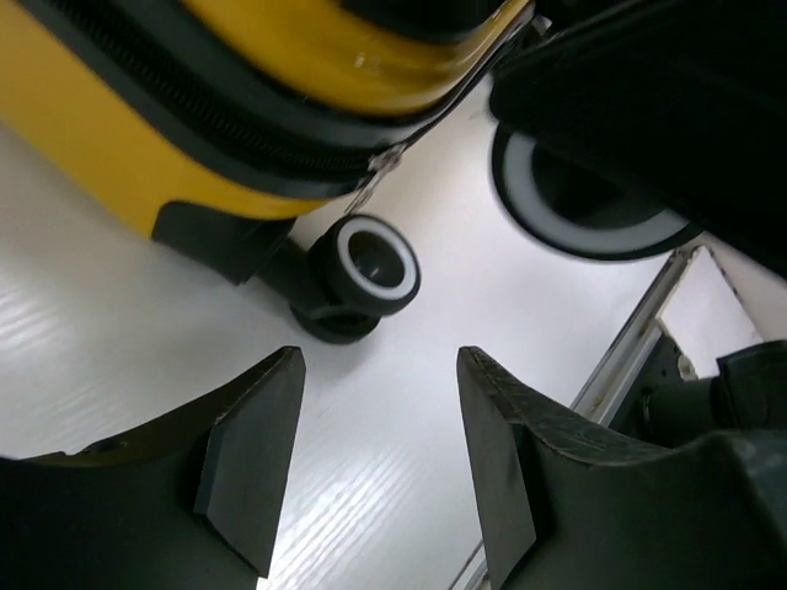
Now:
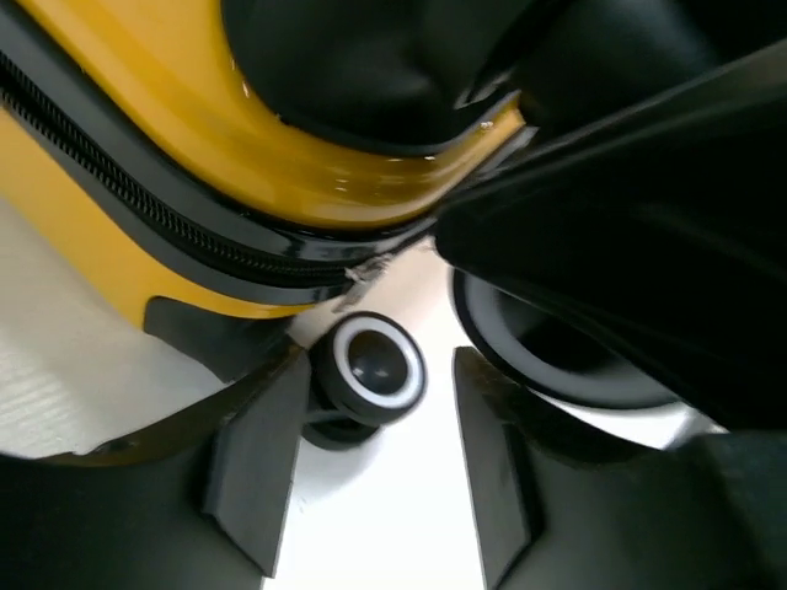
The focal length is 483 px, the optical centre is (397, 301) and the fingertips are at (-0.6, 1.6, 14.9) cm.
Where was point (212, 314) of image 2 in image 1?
[227, 216]
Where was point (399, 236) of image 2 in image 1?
[415, 126]
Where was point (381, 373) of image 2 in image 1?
[380, 267]
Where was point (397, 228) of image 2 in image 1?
[417, 115]
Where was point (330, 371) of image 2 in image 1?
[335, 268]
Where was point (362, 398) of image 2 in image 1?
[364, 292]
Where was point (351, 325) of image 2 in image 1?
[350, 223]
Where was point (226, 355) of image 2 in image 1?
[237, 259]
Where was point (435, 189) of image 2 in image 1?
[452, 76]
